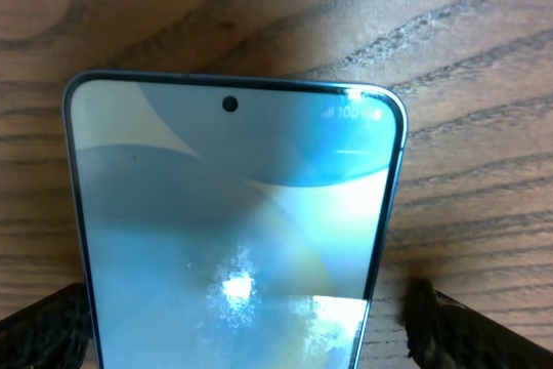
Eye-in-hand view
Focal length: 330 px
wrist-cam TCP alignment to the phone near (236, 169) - 0.4 cm left / 4.1 cm up
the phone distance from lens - 7.9 cm
